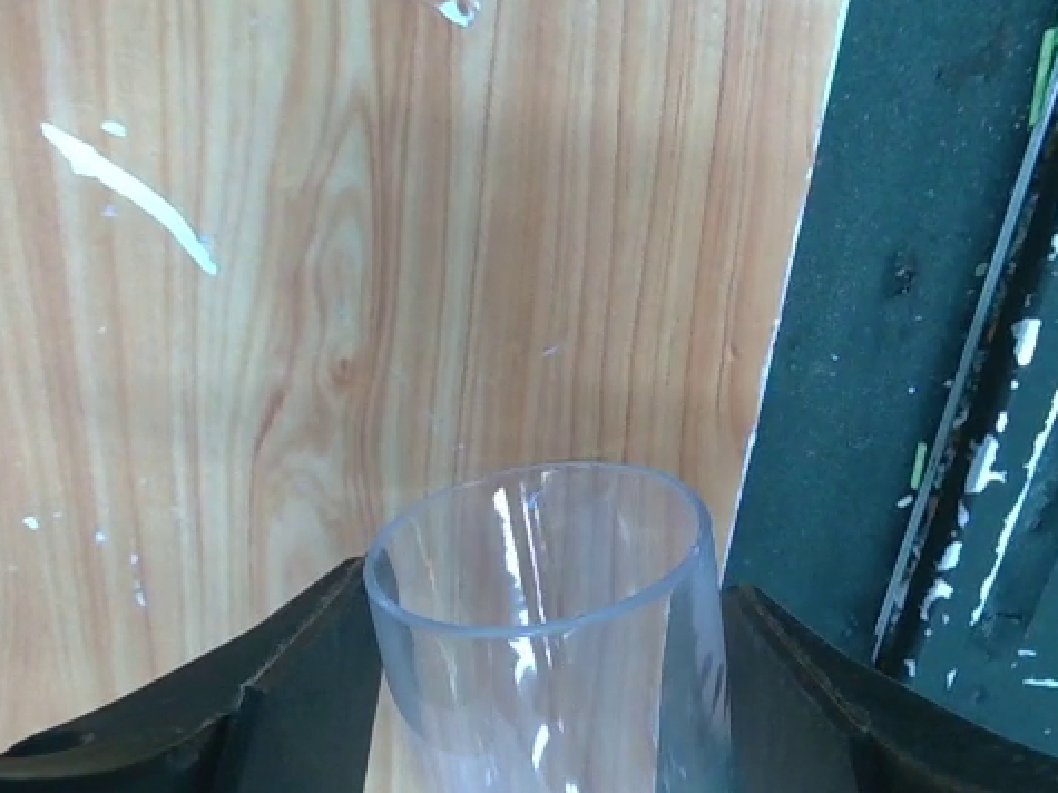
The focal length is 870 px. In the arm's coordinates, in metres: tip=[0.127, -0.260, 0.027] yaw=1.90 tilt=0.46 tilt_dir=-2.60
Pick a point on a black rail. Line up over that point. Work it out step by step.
Black rail: at (992, 275)
Where the gripper would land: (563, 553)
Gap right in the image ≈ 0.072 m
Gap up in the image ≈ 0.052 m
Image right, in the arm's axes = (cos(yaw), sin(yaw)) = (cos(1.90), sin(1.90)) = (-0.323, 0.946)
Image up, in the arm's axes = (-sin(yaw), cos(yaw)) = (-0.946, -0.323)
Move = gap right × image right + gap up × image up = 0.072 × (-0.323, 0.946) + 0.052 × (-0.946, -0.323) = (-0.072, 0.051) m
Target = tip + move = (0.127, -0.260) + (-0.072, 0.051) = (0.055, -0.209) m
Distance to move = √((-0.072)² + 0.051²) = 0.088 m
Lined up already (within 0.02 m)? 0.088 ≥ 0.02, so no
